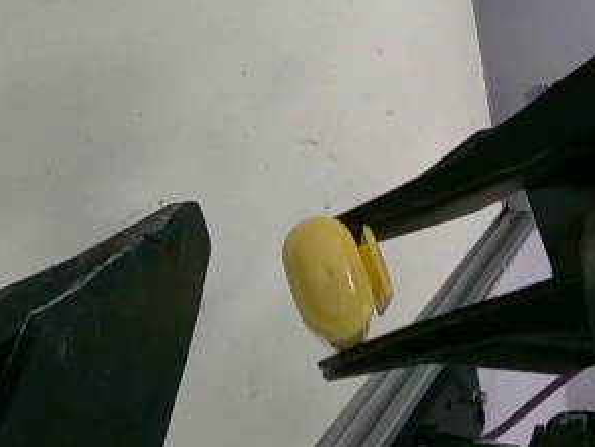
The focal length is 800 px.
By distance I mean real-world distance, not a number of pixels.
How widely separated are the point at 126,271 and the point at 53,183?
0.17m

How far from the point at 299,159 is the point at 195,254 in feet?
0.79

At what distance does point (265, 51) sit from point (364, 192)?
11.3 cm

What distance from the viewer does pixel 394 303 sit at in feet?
1.56

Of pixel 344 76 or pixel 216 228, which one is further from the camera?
pixel 344 76

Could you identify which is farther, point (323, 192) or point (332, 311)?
point (323, 192)

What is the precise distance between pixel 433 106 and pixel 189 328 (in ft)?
1.27

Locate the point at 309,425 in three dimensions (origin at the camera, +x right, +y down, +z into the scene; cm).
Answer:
(0.7, 9.9, 40.8)

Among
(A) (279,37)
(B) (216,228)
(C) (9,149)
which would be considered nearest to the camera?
(C) (9,149)

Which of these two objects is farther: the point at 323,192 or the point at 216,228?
the point at 323,192

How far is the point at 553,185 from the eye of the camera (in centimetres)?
21.0

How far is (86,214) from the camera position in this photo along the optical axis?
0.29m

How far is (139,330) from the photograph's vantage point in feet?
0.41

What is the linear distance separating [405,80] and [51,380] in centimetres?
40.4

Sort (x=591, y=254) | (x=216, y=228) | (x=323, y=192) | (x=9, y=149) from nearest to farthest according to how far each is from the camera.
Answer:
(x=591, y=254), (x=9, y=149), (x=216, y=228), (x=323, y=192)

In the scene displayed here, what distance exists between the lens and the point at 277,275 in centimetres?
37.8

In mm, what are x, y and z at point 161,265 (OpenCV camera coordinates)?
(-21, 6, 134)

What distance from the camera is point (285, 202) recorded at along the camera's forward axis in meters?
0.38

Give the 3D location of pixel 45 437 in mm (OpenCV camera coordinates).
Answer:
(-28, 24, 97)

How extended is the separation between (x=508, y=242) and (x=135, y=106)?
1.367ft

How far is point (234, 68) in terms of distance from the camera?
34.7 cm

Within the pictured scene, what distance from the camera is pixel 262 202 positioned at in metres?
0.37

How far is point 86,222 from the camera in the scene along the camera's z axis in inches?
11.31
